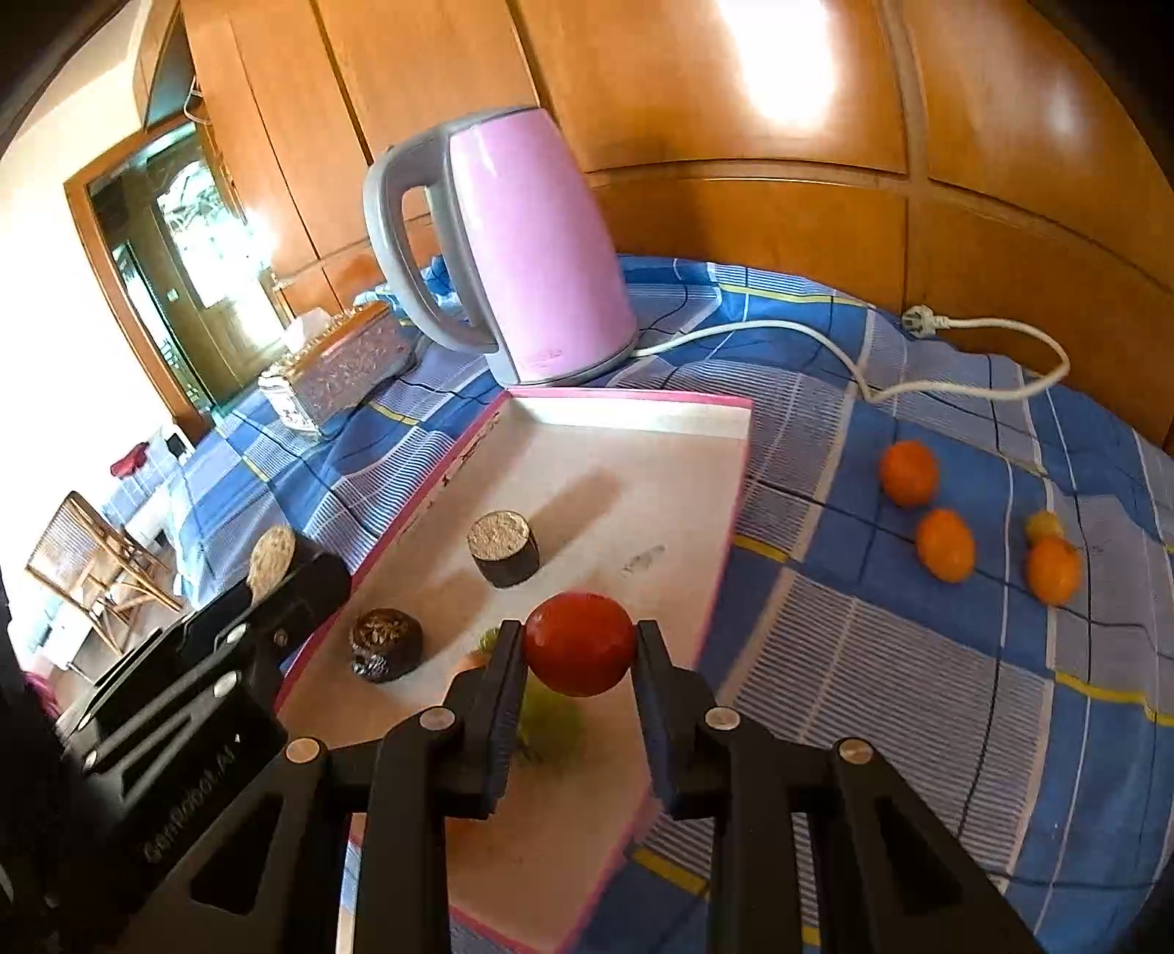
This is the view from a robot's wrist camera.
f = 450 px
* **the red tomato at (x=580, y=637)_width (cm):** 2.8
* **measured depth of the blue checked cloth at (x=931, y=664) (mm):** 157
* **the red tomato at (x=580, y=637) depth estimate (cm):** 10.7
